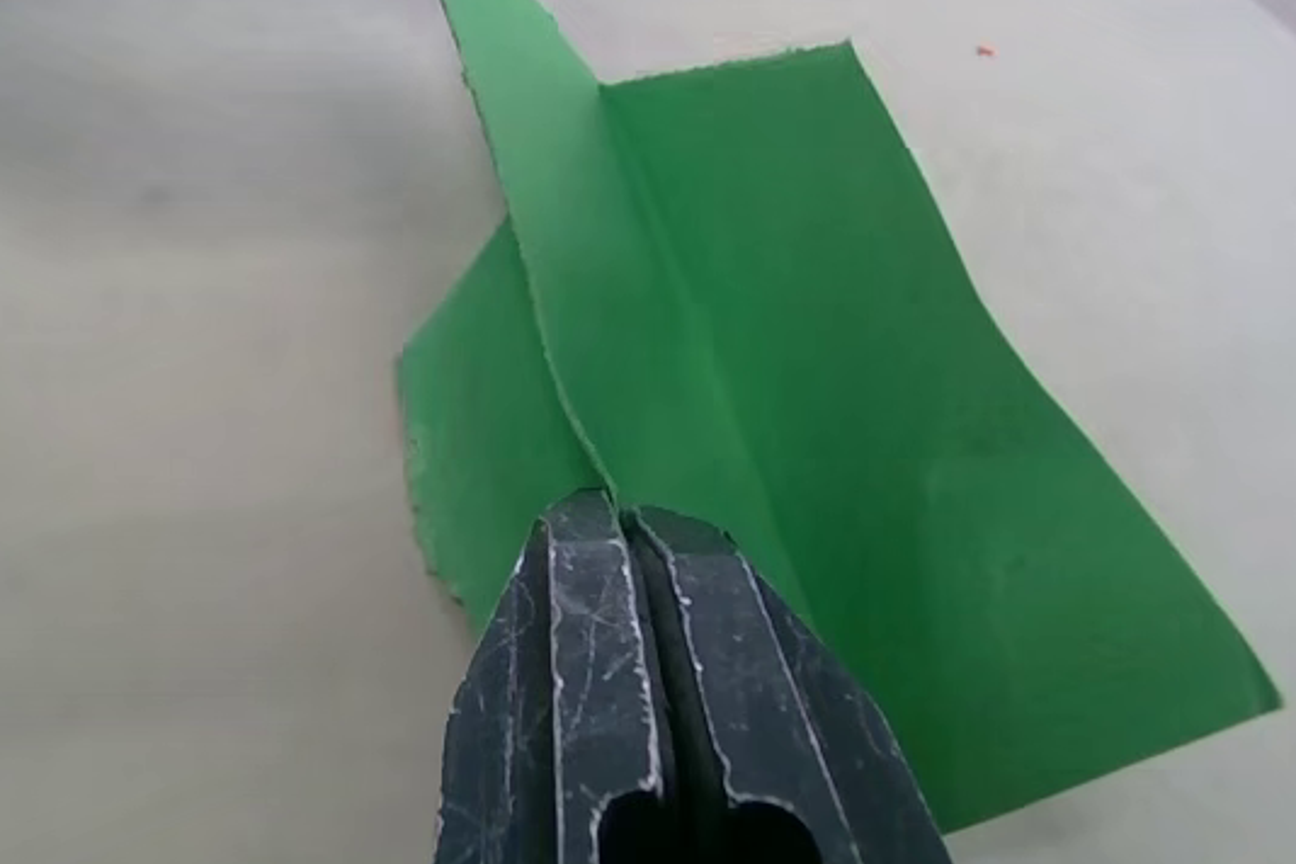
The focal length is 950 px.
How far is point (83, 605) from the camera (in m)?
0.098
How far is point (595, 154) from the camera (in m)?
0.143
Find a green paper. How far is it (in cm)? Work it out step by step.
Location: (722, 321)
Endpoints: (437, 567), (945, 230)
Size in pixels = sqrt((945 - 437)^2 + (567 - 230)^2) = 610 px
Real size ≈ 7.9 cm
Distance from the camera = focal length * real size / size in pixels = 950 * 7.9 / 610 = 12.3 cm
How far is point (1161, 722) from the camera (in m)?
0.094
